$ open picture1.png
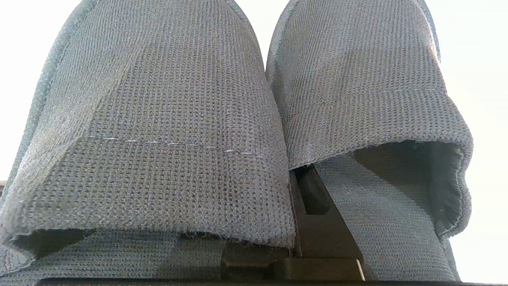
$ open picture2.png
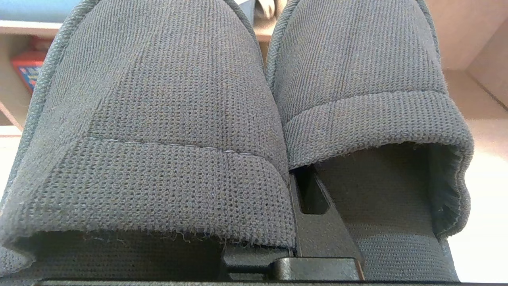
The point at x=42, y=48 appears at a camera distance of 79.4 cm.
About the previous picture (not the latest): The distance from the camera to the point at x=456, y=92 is 49.6 cm.
